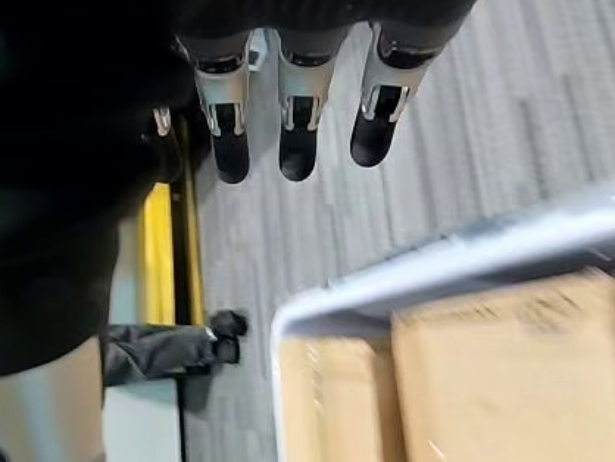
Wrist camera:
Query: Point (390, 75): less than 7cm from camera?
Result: No.
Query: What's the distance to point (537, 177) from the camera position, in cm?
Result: 71.1cm.
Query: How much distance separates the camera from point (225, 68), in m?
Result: 0.116m.
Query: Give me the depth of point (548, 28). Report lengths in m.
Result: 0.710m.
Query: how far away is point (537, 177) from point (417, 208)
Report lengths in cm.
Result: 24.7cm.
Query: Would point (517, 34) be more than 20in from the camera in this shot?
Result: Yes.
